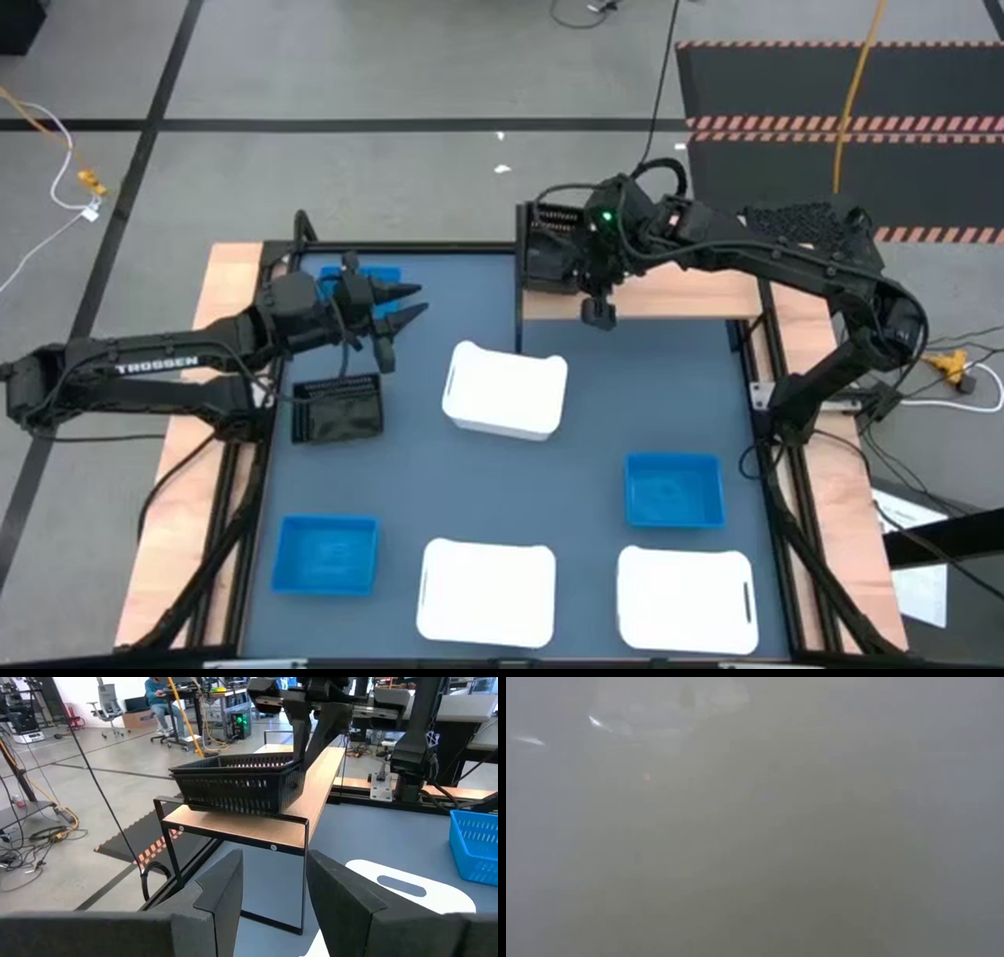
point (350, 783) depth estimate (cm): 74.4
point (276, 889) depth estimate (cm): 42.3
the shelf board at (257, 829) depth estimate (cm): 30.3
